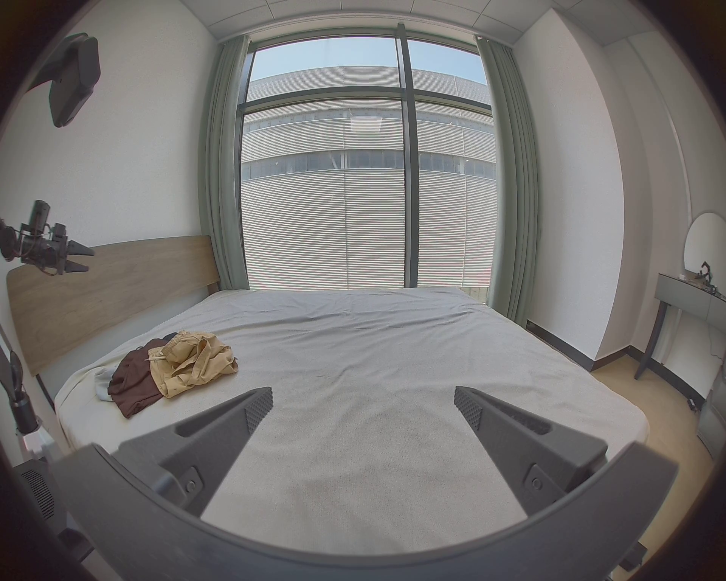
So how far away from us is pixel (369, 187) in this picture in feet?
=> 4.8 ft
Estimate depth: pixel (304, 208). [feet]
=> 4.8 ft
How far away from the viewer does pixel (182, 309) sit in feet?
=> 3.4 ft
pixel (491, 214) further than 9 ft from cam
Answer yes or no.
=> no
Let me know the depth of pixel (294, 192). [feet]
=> 4.7 ft
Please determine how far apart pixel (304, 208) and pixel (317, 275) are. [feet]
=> 1.8 ft
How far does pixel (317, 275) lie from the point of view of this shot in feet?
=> 5.3 ft
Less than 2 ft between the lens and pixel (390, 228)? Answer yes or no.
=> no
